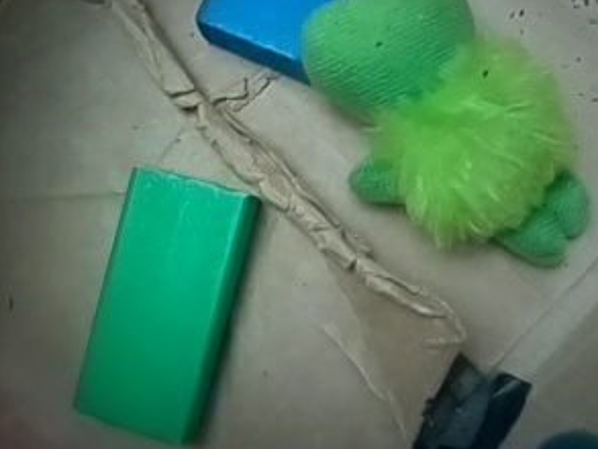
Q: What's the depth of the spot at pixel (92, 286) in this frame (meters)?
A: 0.180
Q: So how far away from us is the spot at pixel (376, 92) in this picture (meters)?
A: 0.154
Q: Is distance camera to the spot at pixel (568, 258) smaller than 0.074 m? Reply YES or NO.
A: NO
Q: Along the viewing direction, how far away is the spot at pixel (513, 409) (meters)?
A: 0.169
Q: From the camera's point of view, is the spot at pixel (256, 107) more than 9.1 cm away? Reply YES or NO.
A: YES
